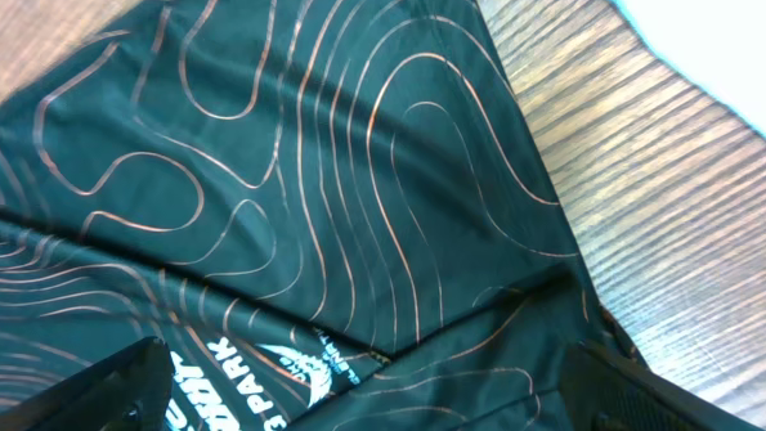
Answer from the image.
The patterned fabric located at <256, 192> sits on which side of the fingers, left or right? left
